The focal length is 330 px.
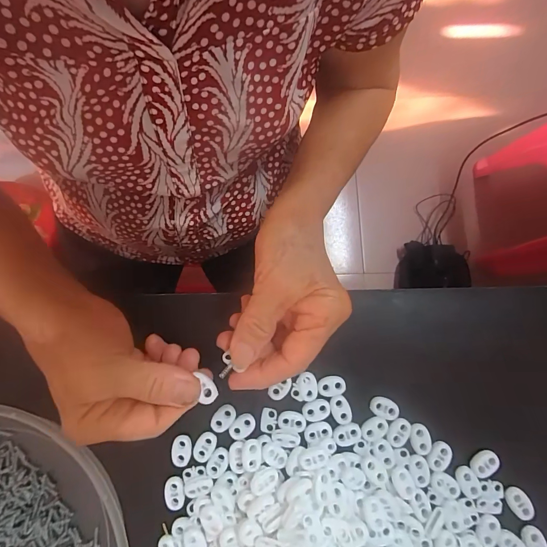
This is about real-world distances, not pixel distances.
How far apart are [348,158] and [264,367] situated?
18.4 cm

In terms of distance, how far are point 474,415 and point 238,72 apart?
375 millimetres

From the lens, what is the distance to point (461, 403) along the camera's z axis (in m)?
0.366

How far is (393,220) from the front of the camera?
114.4 centimetres

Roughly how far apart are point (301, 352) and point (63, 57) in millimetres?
223

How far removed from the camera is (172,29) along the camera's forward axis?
17.4cm

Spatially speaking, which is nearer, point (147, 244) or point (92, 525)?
point (92, 525)

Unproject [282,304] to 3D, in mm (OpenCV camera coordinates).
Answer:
(5, 17, 204)

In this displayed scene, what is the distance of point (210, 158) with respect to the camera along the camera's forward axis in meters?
0.274

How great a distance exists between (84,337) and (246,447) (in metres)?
0.153

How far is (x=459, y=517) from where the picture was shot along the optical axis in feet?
0.922

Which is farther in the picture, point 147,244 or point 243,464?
point 147,244

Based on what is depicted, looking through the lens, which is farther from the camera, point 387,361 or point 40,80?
point 387,361

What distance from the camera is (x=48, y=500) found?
10.51 inches

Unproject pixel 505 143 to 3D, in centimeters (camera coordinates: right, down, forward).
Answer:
(72.2, -41.3, 107.1)

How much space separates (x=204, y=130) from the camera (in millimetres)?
243

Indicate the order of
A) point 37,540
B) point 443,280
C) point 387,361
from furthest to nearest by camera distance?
point 443,280, point 387,361, point 37,540

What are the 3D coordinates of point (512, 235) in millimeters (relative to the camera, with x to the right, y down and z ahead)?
(688, -115, 1013)

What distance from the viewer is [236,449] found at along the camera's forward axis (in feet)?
0.906

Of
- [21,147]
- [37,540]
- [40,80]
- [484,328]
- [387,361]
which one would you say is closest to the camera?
[40,80]

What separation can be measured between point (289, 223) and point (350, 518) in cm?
21.6

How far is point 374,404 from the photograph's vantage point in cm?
28.7

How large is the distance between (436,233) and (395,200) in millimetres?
179
